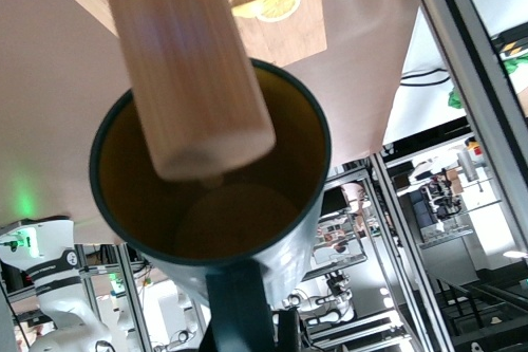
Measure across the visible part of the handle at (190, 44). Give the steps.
Physical size ≈ 2.3 cm
Opposite edges: (125, 63), (237, 31)
Size in the image = √((237 - 125)² + (63 - 31)²) = 116 px
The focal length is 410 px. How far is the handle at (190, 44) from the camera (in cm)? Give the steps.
Depth = focal length · physical size / size in the image = 410 · 2.3 / 116 = 8.1 cm
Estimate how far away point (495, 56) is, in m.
0.45
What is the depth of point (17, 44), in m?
0.44
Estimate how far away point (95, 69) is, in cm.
52.8
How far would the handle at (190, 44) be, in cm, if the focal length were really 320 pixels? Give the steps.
Depth = focal length · physical size / size in the image = 320 · 2.3 / 116 = 6.3 cm
